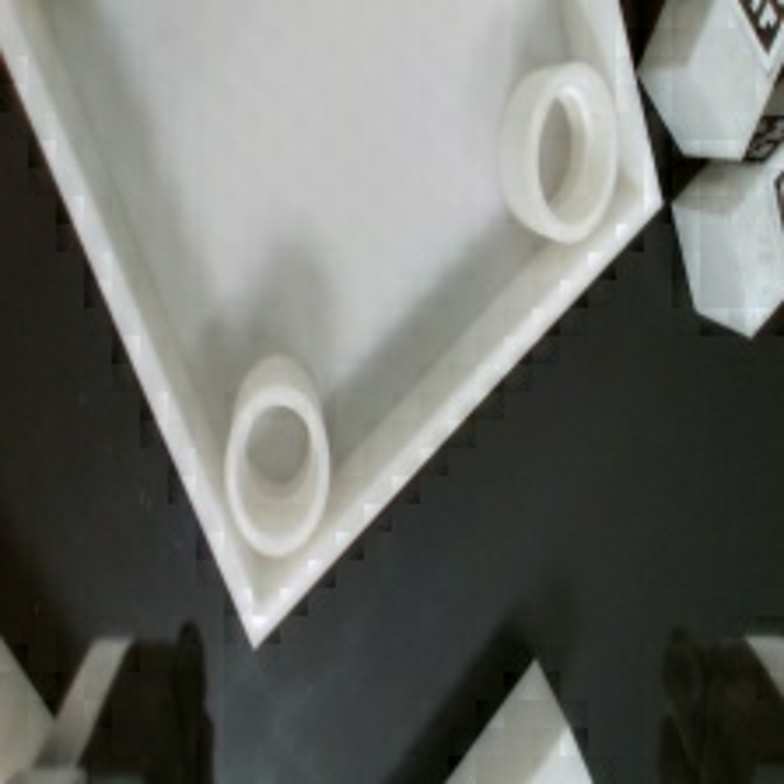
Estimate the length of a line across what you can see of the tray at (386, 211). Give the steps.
Physical span: about 17.2 cm
Edges: (116, 328), (642, 107)
Apparent span = sqrt((642 - 116)^2 + (328 - 107)^2) = 571 px
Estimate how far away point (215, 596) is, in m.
0.207
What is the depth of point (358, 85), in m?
0.193
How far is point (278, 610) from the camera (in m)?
0.180
